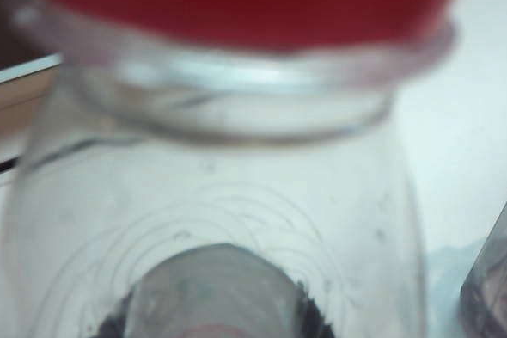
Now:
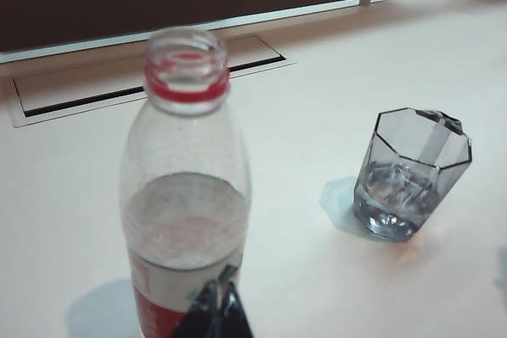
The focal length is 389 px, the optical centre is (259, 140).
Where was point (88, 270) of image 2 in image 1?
out of view
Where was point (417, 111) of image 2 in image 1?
out of view
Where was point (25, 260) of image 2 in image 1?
out of view
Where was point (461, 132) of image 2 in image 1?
out of view
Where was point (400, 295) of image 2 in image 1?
out of view
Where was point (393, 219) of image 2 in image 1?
out of view
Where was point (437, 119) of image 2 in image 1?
out of view
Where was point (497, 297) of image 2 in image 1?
out of view
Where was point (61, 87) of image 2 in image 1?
[25, 126]
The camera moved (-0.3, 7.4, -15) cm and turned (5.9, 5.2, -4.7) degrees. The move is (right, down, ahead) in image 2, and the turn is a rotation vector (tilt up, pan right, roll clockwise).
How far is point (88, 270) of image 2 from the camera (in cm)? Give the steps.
Match in image 1: out of view, so can't triangulate
Depth by eye: about 31.4 cm
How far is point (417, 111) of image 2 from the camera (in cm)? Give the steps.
Match in image 1: out of view, so can't triangulate
Depth by eye: about 35.6 cm
